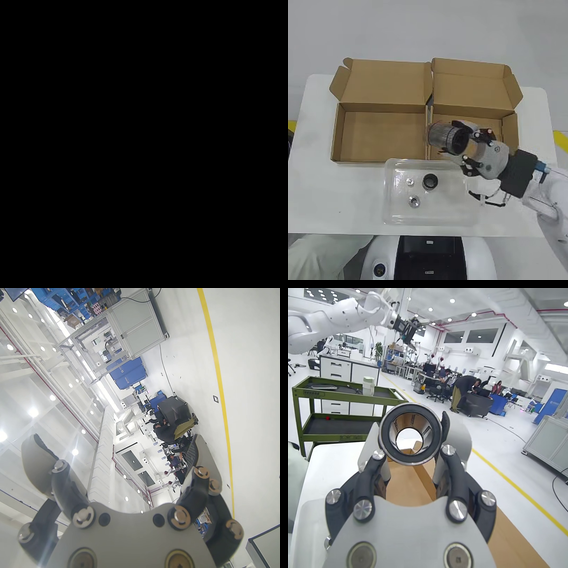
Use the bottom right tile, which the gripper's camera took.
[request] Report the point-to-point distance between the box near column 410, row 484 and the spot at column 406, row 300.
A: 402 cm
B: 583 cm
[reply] B
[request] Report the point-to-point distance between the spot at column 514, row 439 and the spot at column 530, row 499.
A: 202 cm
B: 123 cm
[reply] A
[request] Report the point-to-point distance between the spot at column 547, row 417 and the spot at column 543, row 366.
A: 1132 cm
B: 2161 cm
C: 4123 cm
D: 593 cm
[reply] D
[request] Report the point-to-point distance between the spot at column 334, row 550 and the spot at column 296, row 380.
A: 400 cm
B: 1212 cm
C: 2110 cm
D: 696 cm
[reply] A
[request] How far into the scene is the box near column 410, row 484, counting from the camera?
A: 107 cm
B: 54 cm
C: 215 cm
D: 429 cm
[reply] B
